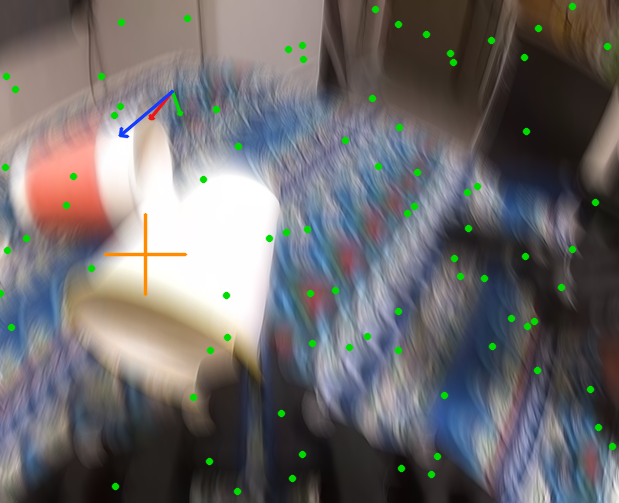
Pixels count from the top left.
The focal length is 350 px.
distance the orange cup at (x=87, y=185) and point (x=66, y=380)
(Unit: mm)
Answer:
103 mm
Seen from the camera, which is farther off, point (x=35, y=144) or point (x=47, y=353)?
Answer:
point (x=35, y=144)
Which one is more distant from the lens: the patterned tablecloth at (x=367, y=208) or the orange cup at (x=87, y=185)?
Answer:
the patterned tablecloth
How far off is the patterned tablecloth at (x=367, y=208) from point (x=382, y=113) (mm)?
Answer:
2042 mm
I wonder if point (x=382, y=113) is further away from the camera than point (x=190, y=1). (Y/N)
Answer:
Y
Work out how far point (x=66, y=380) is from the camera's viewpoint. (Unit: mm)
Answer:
126 mm
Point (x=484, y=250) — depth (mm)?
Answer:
125 mm
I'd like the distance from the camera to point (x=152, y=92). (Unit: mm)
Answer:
303 mm
